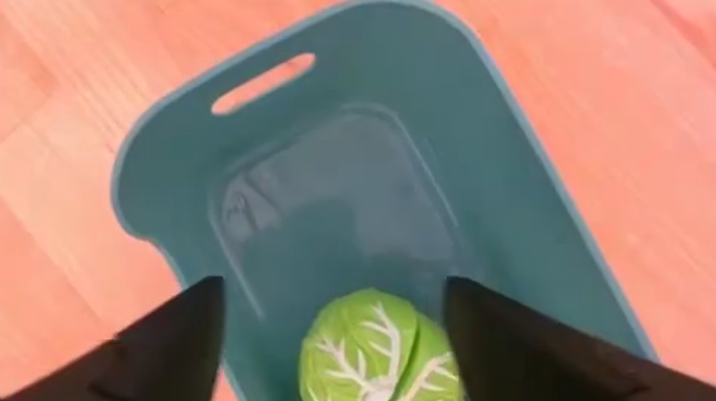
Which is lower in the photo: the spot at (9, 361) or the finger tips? the spot at (9, 361)
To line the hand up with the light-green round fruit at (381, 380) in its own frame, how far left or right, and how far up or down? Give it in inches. 0.5 inches right / 1.3 inches down
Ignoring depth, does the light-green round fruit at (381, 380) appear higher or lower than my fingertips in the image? lower
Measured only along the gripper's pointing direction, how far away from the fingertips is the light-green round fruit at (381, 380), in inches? around 0.5 inches
